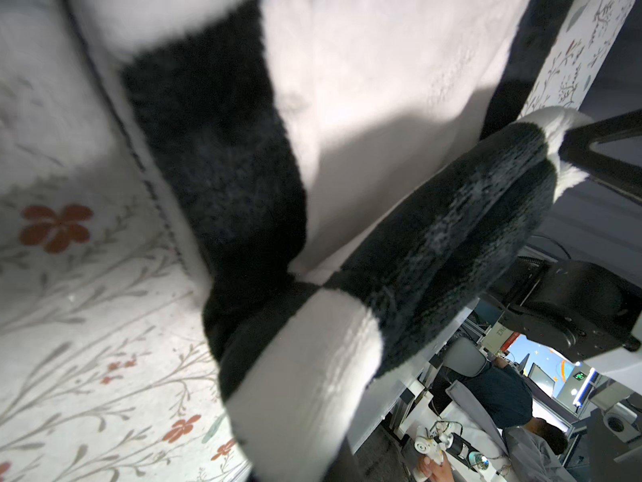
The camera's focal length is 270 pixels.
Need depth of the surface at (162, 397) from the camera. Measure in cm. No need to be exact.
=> 12
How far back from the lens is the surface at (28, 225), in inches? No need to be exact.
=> 2
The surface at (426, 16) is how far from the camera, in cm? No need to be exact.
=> 9
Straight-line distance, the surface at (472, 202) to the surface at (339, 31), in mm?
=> 63
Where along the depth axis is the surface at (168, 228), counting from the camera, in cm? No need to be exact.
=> 8
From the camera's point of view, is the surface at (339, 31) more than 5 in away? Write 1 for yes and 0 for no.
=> 0
